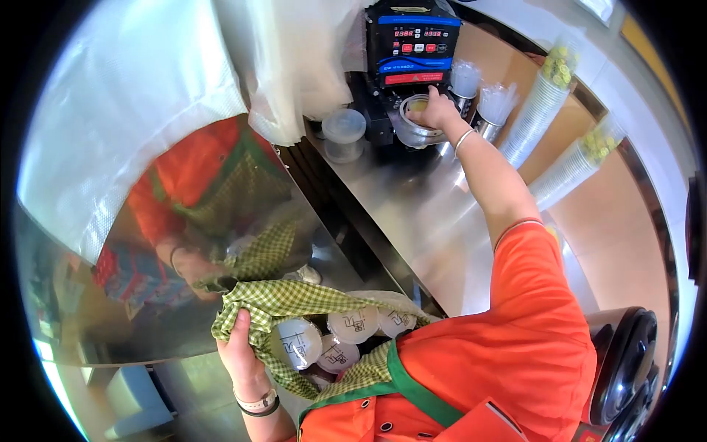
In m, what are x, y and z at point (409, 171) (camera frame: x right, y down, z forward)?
(0.158, -0.184, 0.704)

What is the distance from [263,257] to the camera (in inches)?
11.50

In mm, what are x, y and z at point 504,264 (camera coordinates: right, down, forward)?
(164, 41, 218)

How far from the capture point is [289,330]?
32.5cm

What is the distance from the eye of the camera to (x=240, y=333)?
0.22 metres

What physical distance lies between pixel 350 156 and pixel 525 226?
0.54 meters

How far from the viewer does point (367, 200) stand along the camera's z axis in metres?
0.80

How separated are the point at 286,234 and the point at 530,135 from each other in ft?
2.03

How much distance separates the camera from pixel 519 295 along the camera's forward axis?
7.26 inches

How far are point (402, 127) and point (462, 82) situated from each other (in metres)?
0.24

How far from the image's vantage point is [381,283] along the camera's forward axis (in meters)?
1.21

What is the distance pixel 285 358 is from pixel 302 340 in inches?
1.77

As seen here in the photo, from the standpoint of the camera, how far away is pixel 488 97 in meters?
0.43

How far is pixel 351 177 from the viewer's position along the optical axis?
72.0 centimetres

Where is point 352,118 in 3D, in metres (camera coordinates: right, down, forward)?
(-0.020, -0.295, 0.553)

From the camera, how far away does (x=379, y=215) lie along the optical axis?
837mm
